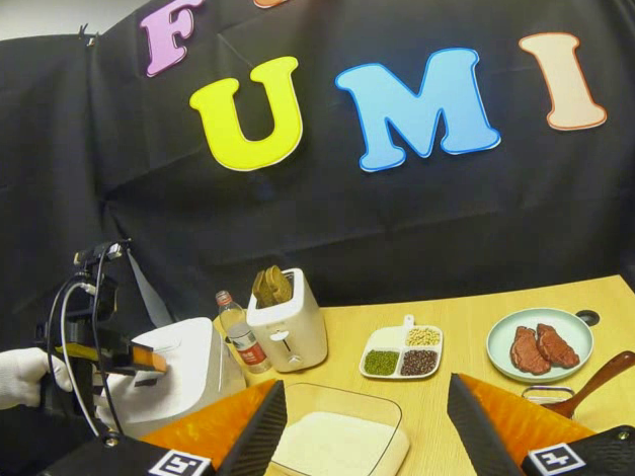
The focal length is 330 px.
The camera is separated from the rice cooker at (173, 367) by 0.488 meters.
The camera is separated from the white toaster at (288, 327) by 0.592 meters.
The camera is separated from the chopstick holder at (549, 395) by 0.348 meters.
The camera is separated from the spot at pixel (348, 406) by 0.468 meters.
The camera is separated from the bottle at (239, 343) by 0.630 meters.
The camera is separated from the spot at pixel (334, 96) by 0.717 meters.
